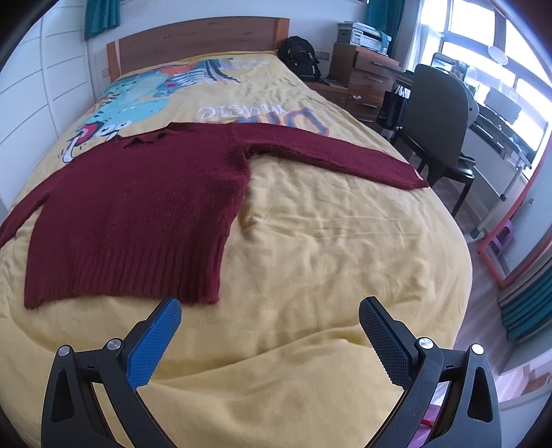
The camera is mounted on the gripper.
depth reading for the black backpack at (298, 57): 124.9 cm
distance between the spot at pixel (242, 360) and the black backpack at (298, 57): 189.6 cm
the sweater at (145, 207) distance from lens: 29.6 cm
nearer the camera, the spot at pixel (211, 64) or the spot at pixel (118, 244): The spot at pixel (118, 244)
